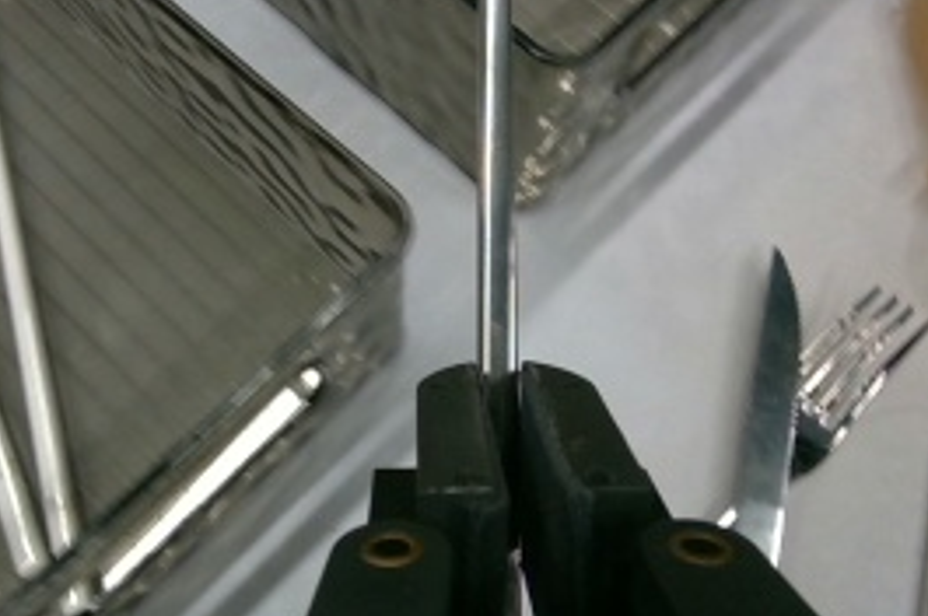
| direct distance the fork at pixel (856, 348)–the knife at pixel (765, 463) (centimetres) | 5 |
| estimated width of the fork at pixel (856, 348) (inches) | 1 |
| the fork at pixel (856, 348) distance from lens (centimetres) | 24 |
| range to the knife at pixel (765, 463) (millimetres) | 220 |
